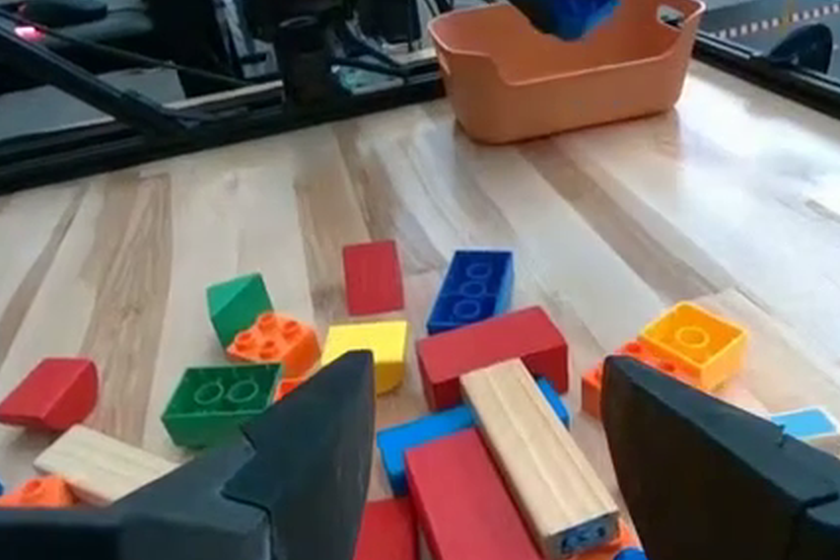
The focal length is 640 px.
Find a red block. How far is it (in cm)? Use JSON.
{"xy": [488, 559], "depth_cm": 19.2}
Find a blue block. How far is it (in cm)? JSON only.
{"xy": [474, 296], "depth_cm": 31.6}
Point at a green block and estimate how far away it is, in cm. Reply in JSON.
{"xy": [237, 298], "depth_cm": 33.1}
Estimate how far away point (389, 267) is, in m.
0.355
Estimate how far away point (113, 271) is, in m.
0.430
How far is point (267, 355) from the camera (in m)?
0.300
